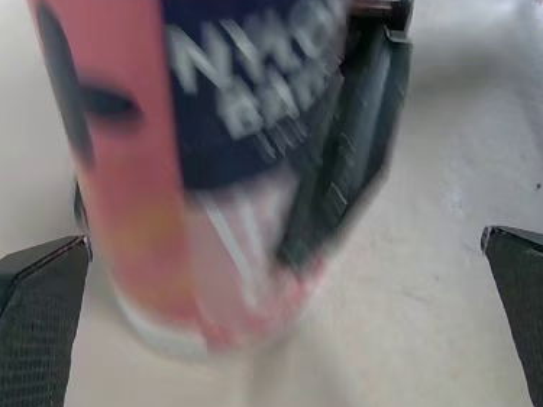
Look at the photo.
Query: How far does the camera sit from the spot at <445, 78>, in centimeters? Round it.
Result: The depth is 25 centimeters.
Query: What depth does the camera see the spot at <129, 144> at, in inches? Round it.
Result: Its depth is about 4 inches.
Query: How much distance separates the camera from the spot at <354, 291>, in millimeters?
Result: Around 157 millimeters.
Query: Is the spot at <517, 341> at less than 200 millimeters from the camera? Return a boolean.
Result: True
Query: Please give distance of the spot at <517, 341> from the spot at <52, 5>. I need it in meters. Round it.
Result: roughly 0.09 meters
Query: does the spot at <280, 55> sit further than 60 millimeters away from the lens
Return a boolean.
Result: True
